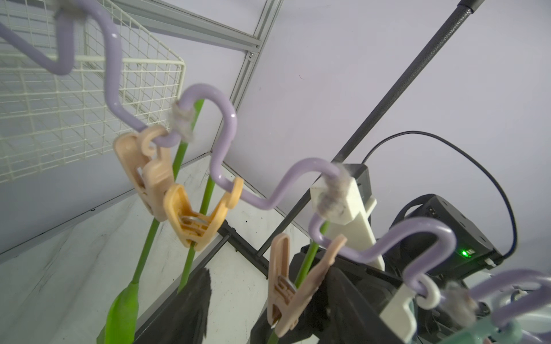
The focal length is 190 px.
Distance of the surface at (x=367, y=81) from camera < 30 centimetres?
no

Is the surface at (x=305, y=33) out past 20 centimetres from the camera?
yes

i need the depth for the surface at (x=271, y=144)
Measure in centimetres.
About 69.0 centimetres.

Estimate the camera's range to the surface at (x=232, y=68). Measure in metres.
Roughly 0.573 metres from the viewpoint.

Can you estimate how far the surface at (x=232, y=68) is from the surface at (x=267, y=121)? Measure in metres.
Around 0.188 metres.

